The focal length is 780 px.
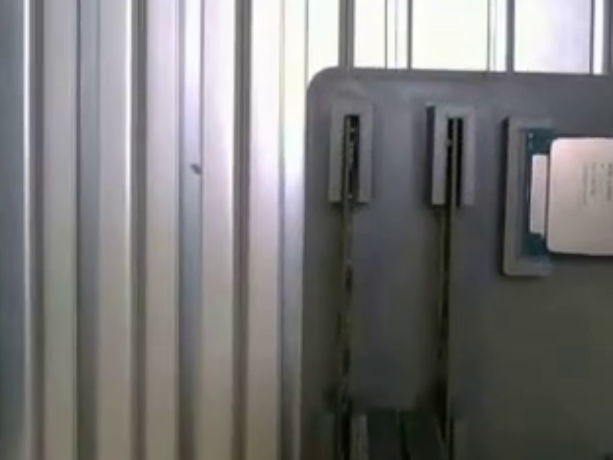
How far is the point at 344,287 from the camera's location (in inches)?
11.52

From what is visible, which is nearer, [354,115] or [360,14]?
[354,115]

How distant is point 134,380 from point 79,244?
0.058m

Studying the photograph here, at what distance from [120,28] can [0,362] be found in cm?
13.9

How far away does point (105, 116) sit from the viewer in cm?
30.3

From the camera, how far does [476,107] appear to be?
287 millimetres

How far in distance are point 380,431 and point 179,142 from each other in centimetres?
19.1

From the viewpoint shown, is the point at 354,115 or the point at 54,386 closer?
the point at 354,115

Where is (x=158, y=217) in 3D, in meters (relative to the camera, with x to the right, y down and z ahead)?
(-0.058, -0.005, 0.305)

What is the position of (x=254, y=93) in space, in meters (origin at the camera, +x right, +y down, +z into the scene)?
(-0.020, -0.053, 0.300)

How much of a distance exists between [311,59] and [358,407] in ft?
0.442

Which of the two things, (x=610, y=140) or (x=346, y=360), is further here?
(x=346, y=360)

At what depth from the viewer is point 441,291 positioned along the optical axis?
291 millimetres

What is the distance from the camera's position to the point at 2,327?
30.9 cm

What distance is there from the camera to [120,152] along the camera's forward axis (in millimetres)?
303

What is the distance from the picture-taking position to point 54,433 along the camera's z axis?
0.311m

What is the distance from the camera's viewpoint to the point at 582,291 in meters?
0.291

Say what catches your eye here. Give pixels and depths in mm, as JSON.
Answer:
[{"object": "ram", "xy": [445, 280], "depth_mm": 291}, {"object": "processor", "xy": [598, 197], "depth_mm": 275}, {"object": "grey holder", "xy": [574, 386], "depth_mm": 294}]
